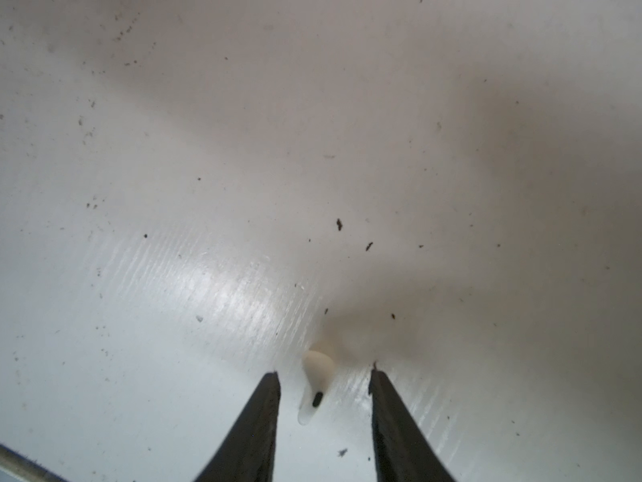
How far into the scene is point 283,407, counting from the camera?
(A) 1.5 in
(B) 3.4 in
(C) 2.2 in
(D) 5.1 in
D
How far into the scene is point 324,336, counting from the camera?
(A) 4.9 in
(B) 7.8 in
A
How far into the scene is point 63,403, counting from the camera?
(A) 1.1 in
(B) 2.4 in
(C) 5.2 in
C
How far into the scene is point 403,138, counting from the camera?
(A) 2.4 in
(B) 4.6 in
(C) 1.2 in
B
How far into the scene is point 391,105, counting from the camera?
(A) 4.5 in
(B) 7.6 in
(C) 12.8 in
A
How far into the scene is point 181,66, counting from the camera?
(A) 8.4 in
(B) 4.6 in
B
